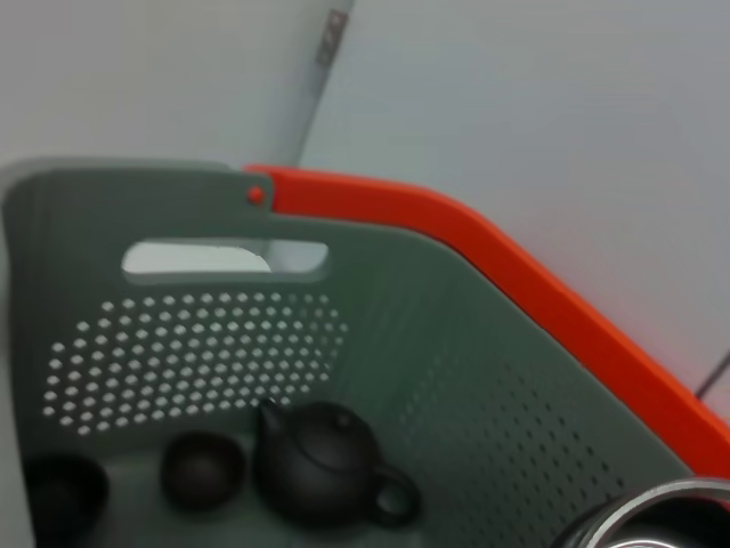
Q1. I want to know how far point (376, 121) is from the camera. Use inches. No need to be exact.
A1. Looks like 22 inches.

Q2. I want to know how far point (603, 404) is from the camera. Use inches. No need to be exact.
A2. Looks like 13 inches.

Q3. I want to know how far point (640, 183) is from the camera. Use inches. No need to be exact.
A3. Looks like 14 inches.

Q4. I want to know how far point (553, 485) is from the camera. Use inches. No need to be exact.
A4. Looks like 14 inches.

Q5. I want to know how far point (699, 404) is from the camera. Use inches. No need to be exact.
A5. Looks like 12 inches.

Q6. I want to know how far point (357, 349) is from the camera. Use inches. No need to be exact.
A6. Looks like 17 inches.

